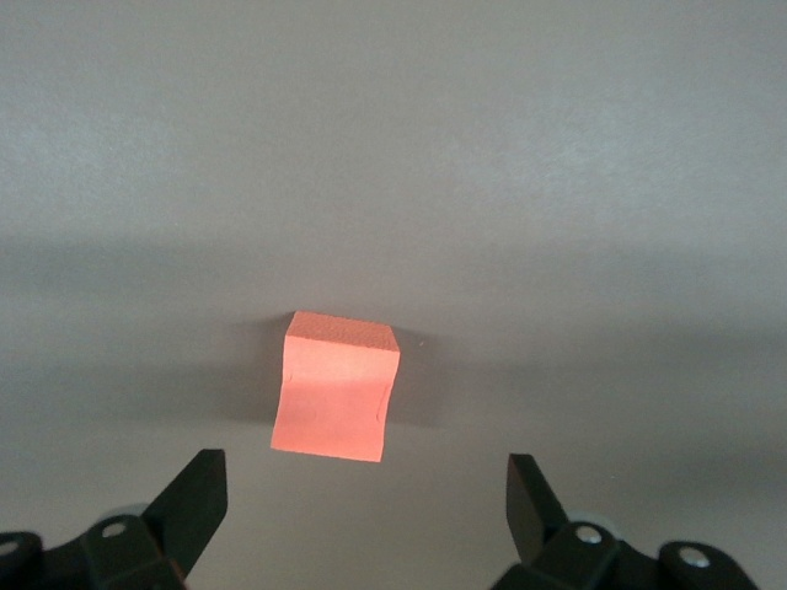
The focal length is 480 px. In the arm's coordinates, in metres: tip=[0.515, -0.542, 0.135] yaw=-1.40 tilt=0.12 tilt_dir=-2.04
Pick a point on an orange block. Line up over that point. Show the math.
Orange block: at (335, 387)
Where the gripper would land: (362, 399)
Error right in the image ≈ -0.014 m
Error up in the image ≈ 0.006 m
Image right, in the arm's axes = (cos(yaw), sin(yaw)) = (cos(-1.40), sin(-1.40)) = (0.170, -0.985)
Image up, in the arm's axes = (-sin(yaw), cos(yaw)) = (0.985, 0.170)
Move = error right × image right + error up × image up = -0.014 × (0.170, -0.985) + 0.006 × (0.985, 0.170) = (0.004, 0.015) m
New position = tip + move = (0.515, -0.542) + (0.004, 0.015) = (0.519, -0.527) m
Length of the move = √(0.004² + 0.015²) = 0.016 m
Lined up already (within 0.02 m)? 0.016 < 0.02, so yes
